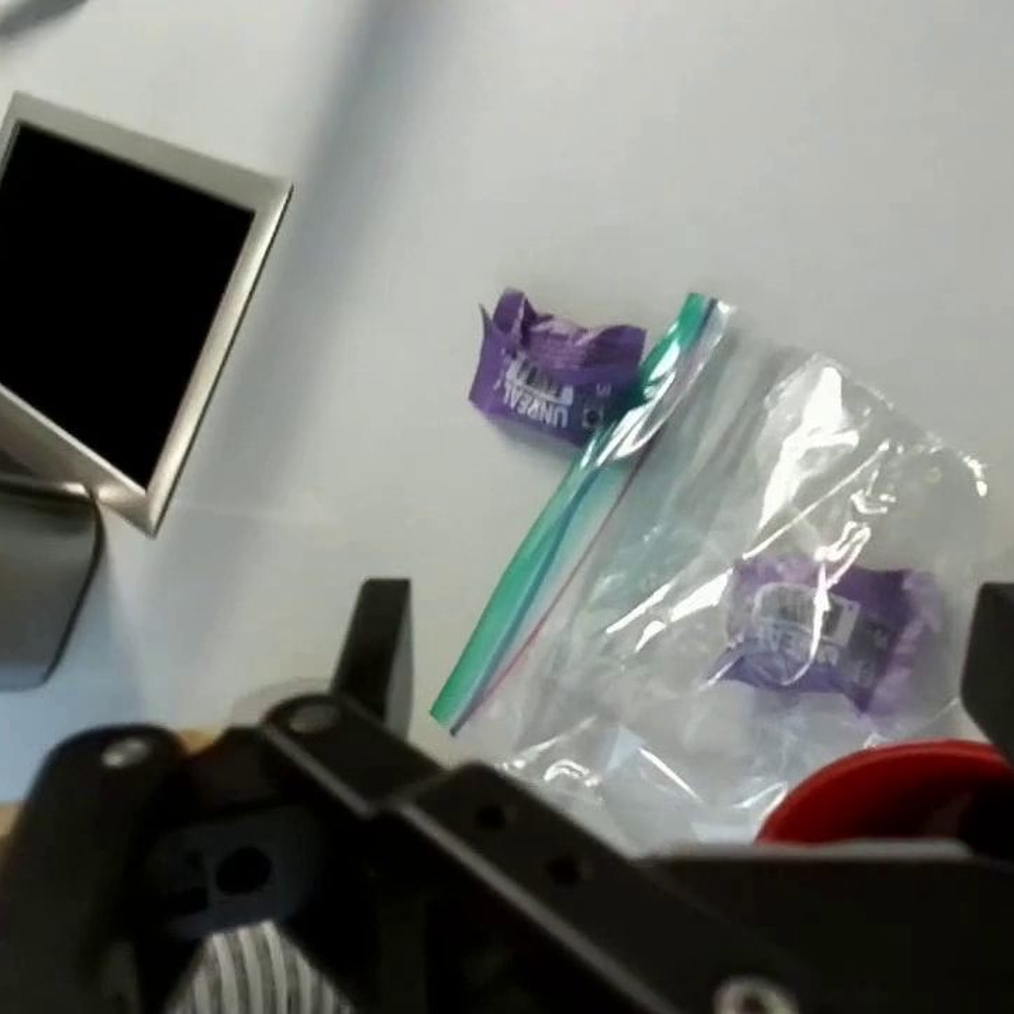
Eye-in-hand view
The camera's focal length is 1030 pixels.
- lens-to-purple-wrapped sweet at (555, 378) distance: 36.9 centimetres
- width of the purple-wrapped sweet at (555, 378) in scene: 4.1 centimetres
